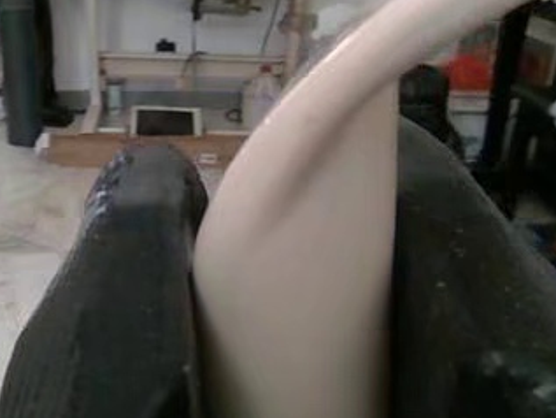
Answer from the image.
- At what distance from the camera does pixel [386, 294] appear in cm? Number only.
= 7.0
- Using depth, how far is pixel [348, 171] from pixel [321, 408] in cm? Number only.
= 2.5
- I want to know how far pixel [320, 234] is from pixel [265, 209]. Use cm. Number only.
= 0.5
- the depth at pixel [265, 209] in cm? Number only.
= 6.3
